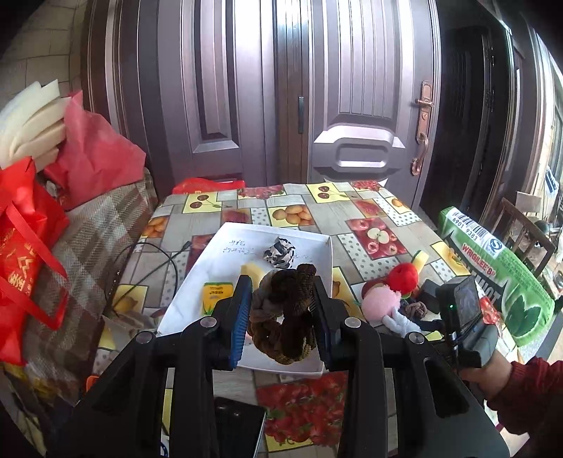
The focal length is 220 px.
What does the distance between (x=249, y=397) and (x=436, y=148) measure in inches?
94.96

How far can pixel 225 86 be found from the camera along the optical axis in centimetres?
71.0

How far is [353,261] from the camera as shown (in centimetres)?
45.5

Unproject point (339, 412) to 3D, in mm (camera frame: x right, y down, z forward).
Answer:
(81, 245, 207)

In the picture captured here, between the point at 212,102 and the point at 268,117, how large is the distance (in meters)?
0.240

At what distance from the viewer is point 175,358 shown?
0.061m

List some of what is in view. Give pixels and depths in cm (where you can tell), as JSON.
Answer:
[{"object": "brown knotted rope ring", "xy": [287, 314]}, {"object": "big green gum-pack cushion", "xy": [500, 271]}, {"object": "white tray", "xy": [318, 245], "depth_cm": 47.3}, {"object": "phone", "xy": [238, 430]}]

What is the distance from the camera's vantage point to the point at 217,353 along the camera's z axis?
66mm

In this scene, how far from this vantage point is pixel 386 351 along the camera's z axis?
0.064m

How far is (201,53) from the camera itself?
1.980ft

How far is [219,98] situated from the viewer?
29.00 inches

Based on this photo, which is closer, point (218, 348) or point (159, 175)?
point (218, 348)

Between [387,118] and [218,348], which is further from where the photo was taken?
[387,118]

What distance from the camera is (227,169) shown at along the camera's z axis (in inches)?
36.48

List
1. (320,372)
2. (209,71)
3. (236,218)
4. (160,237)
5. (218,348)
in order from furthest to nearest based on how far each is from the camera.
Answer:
(209,71) → (236,218) → (160,237) → (320,372) → (218,348)

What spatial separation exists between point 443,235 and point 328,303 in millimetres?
865

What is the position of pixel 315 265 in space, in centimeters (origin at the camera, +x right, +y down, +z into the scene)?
(7.7, 7.1, 44.4)

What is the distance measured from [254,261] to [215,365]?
0.385 metres
